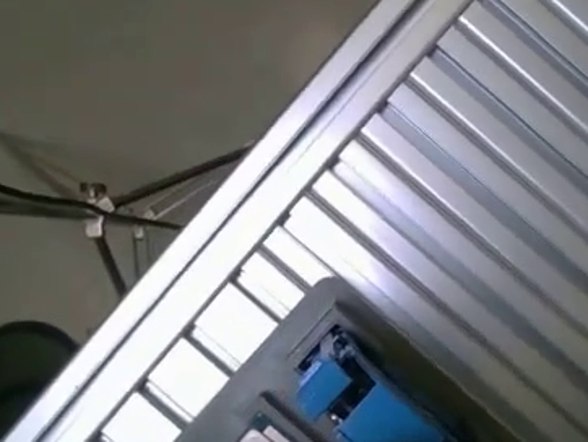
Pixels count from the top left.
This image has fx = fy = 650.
The spot at (406, 116) is how far from the spot at (62, 182)?
Options: 37.6 inches | 76.2 inches
37.6 inches
Is the spot at (432, 390) nearer the camera than the spot at (52, 265) is?
Options: No | Yes
Yes
Determine whether the spot at (182, 294) is located at a distance greater than 7 inches from the camera.
Options: Yes | No
Yes
Which of the spot at (62, 182) and the spot at (406, 116) is at the greater distance from the camera?
Options: the spot at (62, 182) | the spot at (406, 116)
the spot at (62, 182)
What's the range from the camera to the spot at (402, 134)?
Options: 29.9 inches | 134.5 inches | 63.4 inches | 14.1 inches
14.1 inches
